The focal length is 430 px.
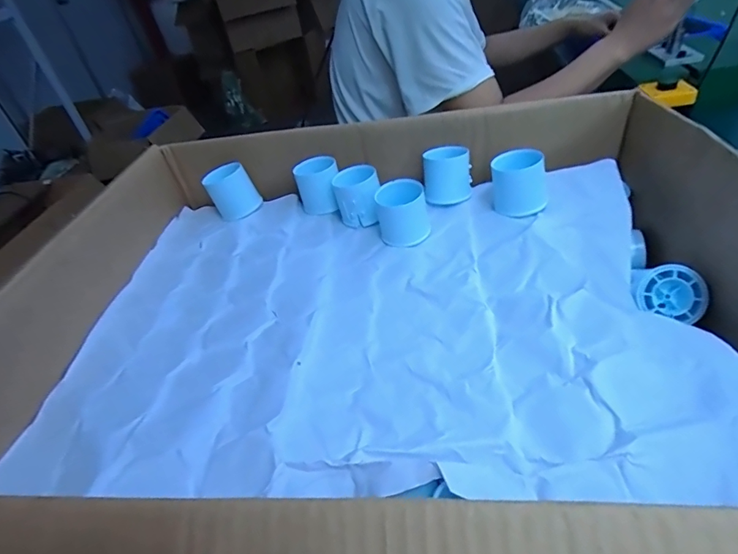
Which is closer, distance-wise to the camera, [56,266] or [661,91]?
[56,266]

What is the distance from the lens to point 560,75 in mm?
766

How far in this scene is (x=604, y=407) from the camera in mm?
276

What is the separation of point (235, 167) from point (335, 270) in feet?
0.632

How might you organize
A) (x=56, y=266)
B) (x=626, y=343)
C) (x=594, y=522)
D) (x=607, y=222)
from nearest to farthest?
(x=594, y=522) < (x=626, y=343) < (x=56, y=266) < (x=607, y=222)

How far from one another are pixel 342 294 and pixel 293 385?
11.5cm

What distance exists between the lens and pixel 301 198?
525 millimetres

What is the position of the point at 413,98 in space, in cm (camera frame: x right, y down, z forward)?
(8.3, -33.0, 79.2)

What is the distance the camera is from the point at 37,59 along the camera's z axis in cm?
211.3

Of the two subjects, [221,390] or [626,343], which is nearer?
[626,343]

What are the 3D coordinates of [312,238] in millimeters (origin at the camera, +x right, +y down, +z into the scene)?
(-64, -44, 488)

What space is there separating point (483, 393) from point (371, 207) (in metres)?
0.246

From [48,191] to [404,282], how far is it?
5.565ft

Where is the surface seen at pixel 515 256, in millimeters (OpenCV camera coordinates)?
(138, -19, 403)

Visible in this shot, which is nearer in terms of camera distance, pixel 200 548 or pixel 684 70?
pixel 200 548

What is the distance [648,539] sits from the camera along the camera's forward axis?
6.10 inches

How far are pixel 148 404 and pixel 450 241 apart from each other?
31.3 centimetres

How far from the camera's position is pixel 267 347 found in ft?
1.224

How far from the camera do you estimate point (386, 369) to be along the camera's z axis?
1.139 ft

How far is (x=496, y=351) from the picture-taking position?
13.35 inches

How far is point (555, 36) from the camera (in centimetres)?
105.2

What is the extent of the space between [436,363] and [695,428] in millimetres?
167

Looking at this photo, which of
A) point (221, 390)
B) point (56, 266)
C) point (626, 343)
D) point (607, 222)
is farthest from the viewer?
point (607, 222)
